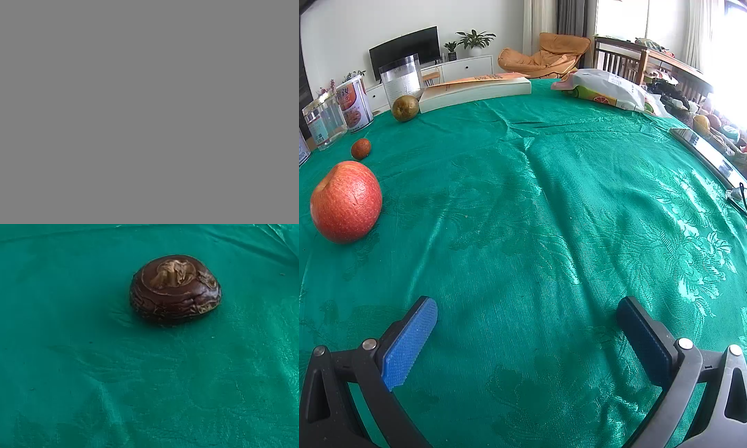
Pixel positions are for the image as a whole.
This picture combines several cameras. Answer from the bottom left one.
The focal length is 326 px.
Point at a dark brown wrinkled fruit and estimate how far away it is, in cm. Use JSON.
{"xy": [174, 297], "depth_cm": 14.4}
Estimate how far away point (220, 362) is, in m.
0.145
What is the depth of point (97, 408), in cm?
13.1
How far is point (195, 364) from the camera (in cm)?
14.4
